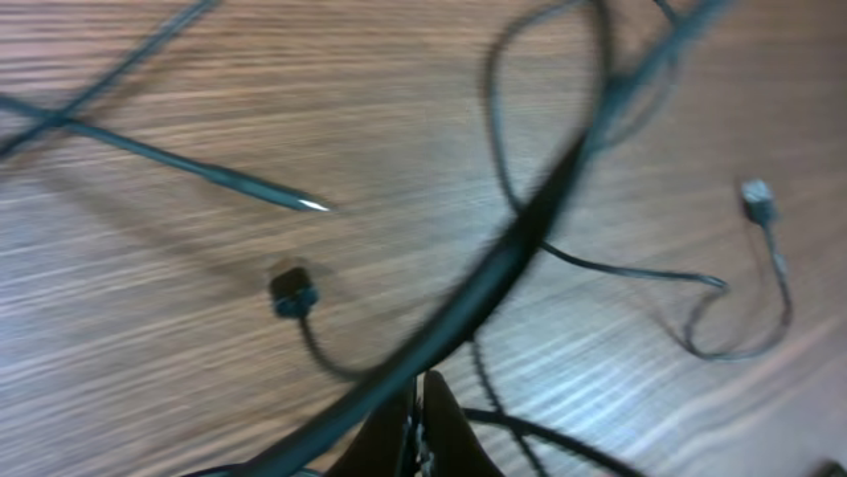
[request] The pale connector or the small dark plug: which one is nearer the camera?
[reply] The small dark plug.
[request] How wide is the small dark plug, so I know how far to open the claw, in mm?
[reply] About 17mm.
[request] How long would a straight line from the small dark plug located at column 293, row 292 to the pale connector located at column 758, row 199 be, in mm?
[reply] About 327mm.
